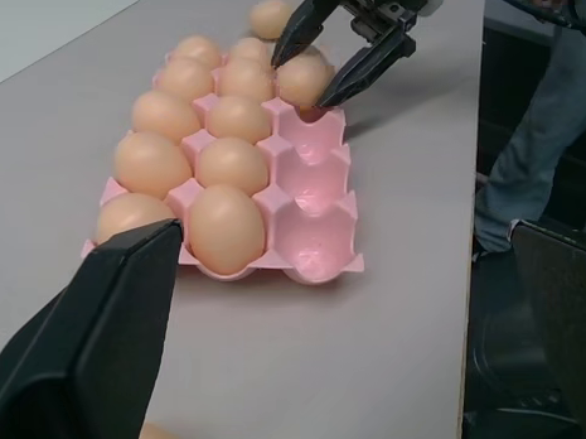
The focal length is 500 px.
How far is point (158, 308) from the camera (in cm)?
8.7
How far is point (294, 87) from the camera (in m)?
0.338
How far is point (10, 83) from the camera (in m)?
0.374
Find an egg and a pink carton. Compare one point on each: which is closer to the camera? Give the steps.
Egg: at (226, 222), depth ≈ 23.5 cm
Pink carton: at (306, 206), depth ≈ 27.6 cm
Comparison: 23.5 < 27.6
Closer: egg
